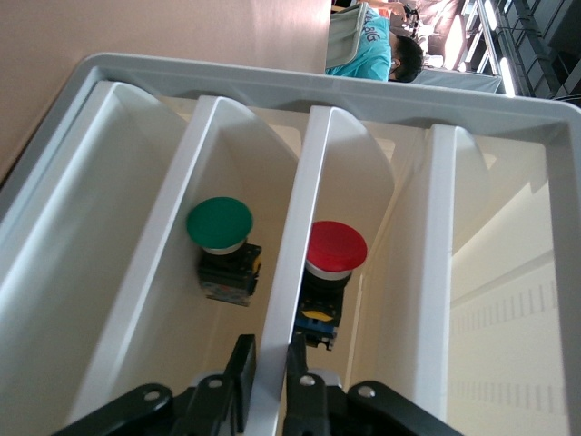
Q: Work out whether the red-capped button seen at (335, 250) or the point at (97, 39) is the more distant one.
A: The point at (97, 39)
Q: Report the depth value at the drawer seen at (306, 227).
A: Around 166 mm
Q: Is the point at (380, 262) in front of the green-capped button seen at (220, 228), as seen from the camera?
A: No
